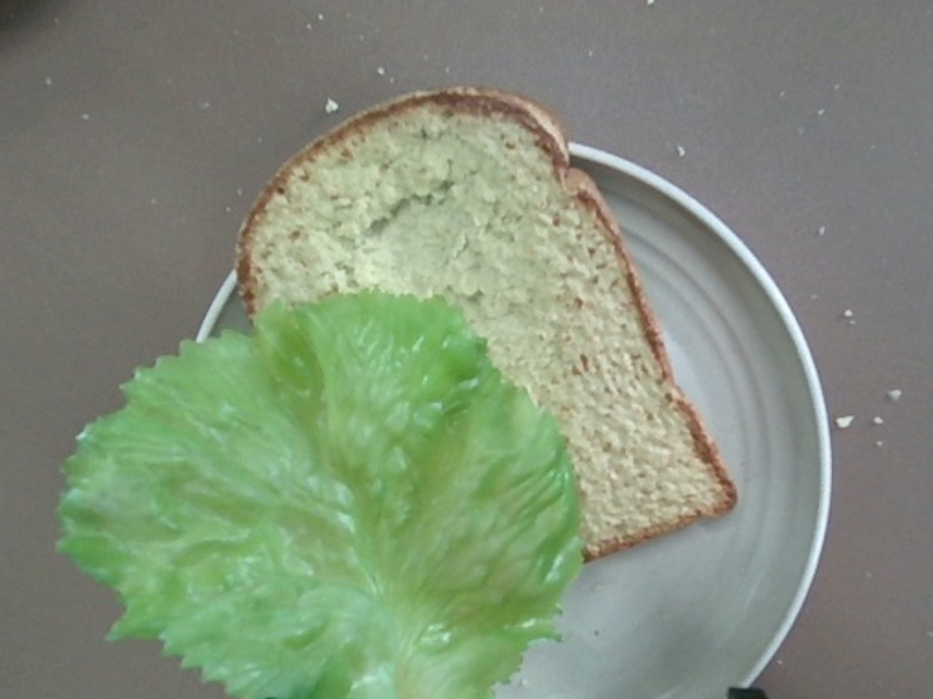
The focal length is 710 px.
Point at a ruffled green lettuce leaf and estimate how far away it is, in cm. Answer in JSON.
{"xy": [348, 499], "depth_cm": 14.1}
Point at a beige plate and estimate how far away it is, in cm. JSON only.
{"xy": [770, 554], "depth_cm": 21.8}
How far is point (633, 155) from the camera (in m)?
0.226
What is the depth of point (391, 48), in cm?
22.8
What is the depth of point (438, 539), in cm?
14.2
